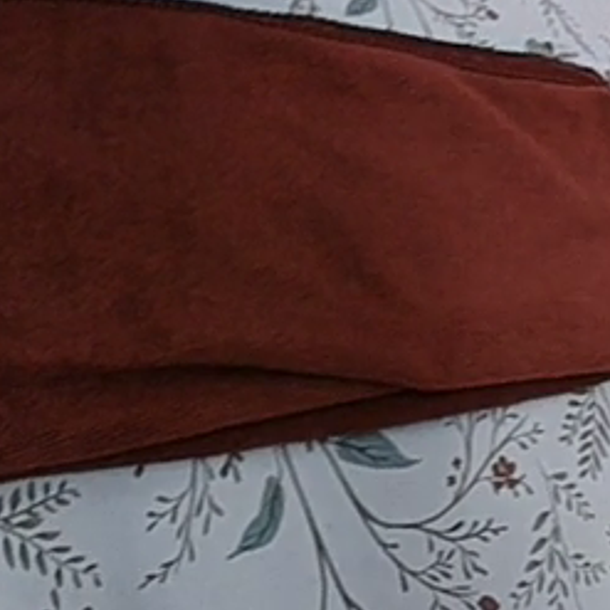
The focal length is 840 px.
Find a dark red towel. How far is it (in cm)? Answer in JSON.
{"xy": [156, 230], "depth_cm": 23.4}
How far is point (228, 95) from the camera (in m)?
0.26
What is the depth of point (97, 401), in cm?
21.2
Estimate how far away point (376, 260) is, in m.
0.27
